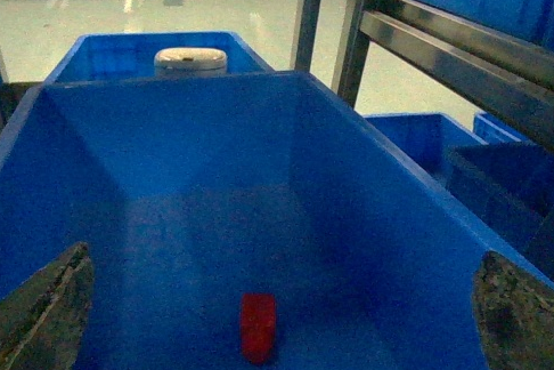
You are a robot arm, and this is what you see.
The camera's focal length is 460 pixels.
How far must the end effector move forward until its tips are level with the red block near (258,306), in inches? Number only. 8.4
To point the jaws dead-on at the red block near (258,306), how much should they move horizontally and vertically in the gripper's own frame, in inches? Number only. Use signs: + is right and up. [0.1, -10.1]
